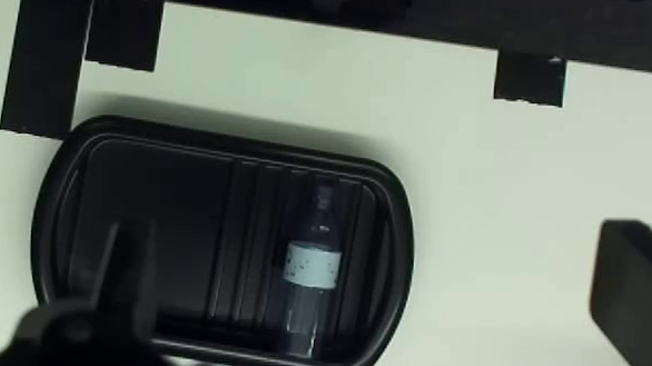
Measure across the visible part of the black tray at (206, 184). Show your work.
True size ≈ 25.9 cm
Edges: (34, 216), (408, 281)
Size in pixels = √((408 - 34)² + (281 - 216)²) = 380 px
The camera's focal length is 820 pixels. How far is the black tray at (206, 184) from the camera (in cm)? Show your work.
Distance from the camera = focal length · true size / size in pixels = 820 · 25.9 / 380 = 55.9 cm
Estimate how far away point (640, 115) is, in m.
0.582
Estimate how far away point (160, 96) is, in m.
0.581
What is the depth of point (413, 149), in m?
0.582
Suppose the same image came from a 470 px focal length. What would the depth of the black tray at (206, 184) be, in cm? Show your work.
Distance from the camera = focal length · true size / size in pixels = 470 · 25.9 / 380 = 32.0 cm
